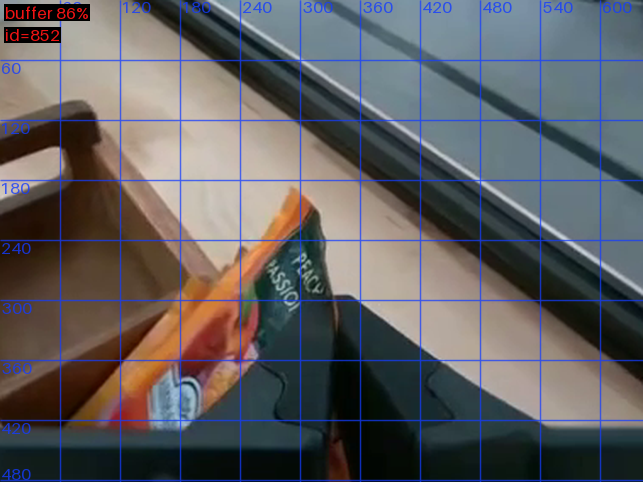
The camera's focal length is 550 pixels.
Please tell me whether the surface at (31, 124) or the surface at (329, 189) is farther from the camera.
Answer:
the surface at (329, 189)
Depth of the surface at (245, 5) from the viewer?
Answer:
203.5 cm
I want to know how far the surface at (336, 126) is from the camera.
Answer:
27.9 cm
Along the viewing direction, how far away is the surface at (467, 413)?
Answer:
6.4 cm
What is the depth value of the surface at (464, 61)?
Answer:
195.6 cm
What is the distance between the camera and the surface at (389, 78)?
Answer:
183.9 cm
